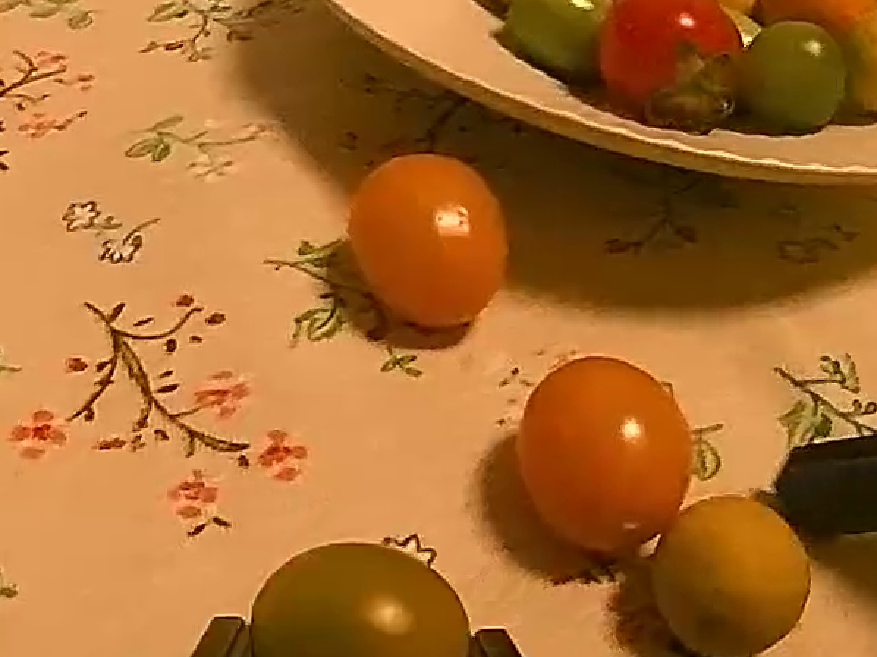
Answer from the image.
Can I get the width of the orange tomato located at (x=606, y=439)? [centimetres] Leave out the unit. 3.0
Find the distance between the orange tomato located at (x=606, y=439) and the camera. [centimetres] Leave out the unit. 17.5
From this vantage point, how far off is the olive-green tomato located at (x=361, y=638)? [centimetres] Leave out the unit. 14.8
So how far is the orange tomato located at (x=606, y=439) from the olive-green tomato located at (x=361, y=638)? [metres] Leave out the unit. 0.055
